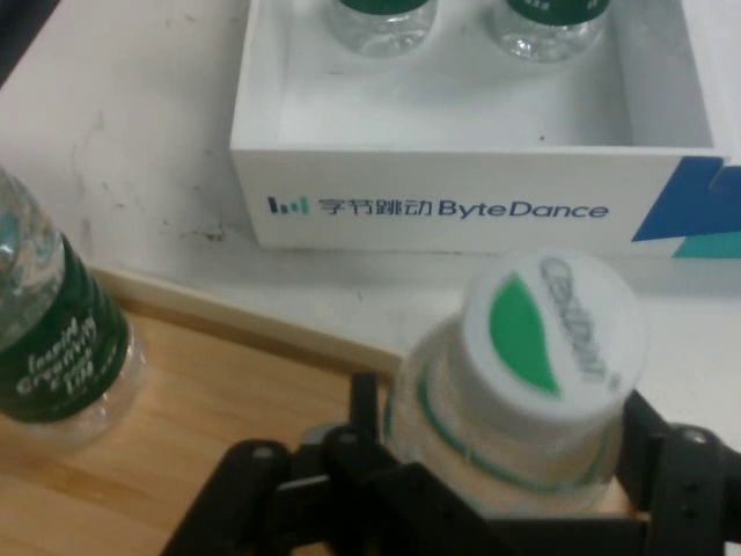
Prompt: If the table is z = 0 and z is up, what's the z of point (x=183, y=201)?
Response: 0 millimeters

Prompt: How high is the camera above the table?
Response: 300 millimeters

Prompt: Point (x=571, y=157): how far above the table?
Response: 74 millimeters

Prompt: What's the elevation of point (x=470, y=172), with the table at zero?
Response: 64 millimeters

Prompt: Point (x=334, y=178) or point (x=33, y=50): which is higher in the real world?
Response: point (x=334, y=178)

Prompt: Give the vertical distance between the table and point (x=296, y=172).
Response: 63 millimeters

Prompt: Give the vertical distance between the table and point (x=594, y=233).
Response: 20 millimeters

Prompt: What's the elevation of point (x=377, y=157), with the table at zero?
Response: 73 millimeters

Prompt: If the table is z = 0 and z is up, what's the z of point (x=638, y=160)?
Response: 73 millimeters

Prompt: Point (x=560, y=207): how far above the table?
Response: 40 millimeters

